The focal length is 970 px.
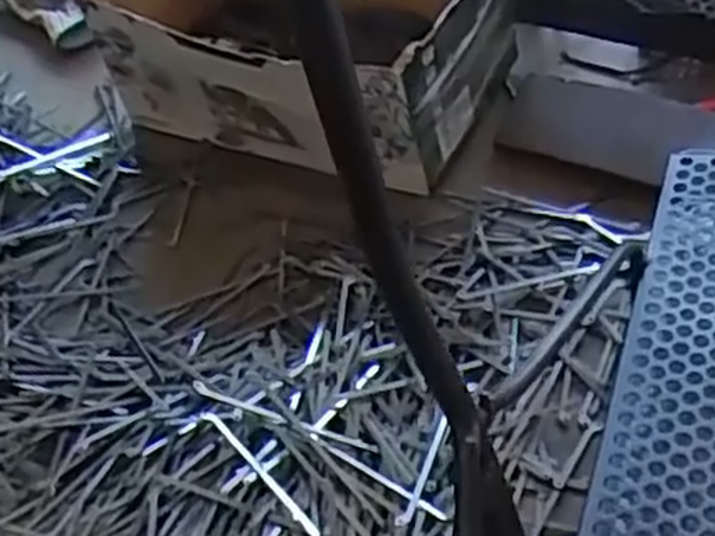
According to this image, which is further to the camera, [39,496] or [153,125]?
[153,125]

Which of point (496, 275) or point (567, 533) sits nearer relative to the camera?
point (567, 533)

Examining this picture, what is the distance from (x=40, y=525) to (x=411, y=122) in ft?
1.102

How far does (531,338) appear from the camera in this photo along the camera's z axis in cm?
58.3

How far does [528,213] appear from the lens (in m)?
0.659

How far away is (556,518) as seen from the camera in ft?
1.657

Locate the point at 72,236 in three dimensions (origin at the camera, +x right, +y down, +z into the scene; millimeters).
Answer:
(-208, -22, 728)

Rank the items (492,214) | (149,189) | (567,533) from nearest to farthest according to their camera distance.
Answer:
(567,533), (492,214), (149,189)

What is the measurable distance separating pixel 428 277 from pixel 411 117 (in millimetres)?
107

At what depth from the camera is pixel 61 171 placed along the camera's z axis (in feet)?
2.535

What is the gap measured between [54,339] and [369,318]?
213 millimetres

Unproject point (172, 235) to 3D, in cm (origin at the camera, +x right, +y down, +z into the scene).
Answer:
(-13.3, -2.3, 71.2)

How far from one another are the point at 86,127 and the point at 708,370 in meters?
0.563

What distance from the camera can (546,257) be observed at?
0.627 metres

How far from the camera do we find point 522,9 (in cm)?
81.7

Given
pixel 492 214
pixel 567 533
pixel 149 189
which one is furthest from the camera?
pixel 149 189

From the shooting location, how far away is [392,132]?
65.6 centimetres

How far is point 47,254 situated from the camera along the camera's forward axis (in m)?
0.713

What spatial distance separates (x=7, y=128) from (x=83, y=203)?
0.103 meters

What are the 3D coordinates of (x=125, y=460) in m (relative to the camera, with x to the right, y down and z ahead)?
(-0.135, 0.113, 0.572)

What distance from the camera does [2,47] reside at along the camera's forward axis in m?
0.895

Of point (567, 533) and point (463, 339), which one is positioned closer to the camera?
point (567, 533)

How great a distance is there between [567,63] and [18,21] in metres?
0.505
